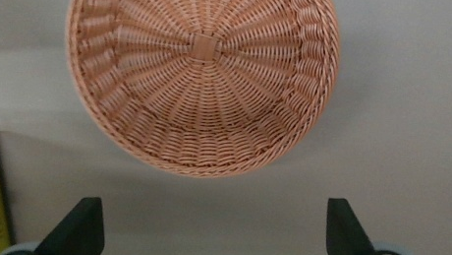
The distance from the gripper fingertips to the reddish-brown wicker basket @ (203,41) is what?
0.302 metres

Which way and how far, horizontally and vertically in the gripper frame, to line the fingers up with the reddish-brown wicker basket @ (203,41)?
left by 0.036 metres; up by 0.051 metres

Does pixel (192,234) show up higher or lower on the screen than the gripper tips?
lower

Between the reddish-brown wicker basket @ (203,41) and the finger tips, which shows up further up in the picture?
the reddish-brown wicker basket @ (203,41)

